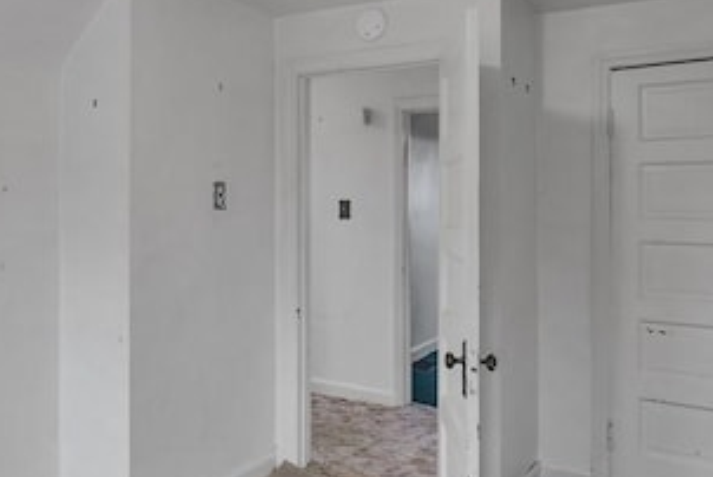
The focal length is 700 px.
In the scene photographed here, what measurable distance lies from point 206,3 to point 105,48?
55 cm

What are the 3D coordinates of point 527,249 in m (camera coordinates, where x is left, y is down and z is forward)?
(-0.76, 0.04, 3.47)

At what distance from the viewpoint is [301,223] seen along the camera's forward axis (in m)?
3.49

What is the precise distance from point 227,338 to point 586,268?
1.74 m

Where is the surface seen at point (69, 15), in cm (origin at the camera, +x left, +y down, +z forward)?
(112, -87, 254)

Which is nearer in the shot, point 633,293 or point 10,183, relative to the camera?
point 10,183

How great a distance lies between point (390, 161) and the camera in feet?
15.7

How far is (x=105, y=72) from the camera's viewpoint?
103 inches

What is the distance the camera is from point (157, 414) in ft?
9.04

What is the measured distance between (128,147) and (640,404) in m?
2.63

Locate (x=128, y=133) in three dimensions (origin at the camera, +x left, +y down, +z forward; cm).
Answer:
(88, -40, 256)

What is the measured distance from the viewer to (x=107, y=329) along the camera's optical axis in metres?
2.67

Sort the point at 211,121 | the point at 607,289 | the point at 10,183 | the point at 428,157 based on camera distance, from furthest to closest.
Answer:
the point at 428,157
the point at 607,289
the point at 211,121
the point at 10,183

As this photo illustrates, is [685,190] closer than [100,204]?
No

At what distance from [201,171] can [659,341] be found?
225 cm

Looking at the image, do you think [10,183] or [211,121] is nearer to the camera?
[10,183]

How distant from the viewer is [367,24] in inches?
128

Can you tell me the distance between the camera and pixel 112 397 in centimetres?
266

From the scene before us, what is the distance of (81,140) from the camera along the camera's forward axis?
2686 millimetres

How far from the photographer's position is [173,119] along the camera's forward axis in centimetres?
279

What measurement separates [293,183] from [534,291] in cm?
127

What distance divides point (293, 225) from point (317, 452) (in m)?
1.26

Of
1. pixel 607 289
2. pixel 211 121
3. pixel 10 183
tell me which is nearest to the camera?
pixel 10 183
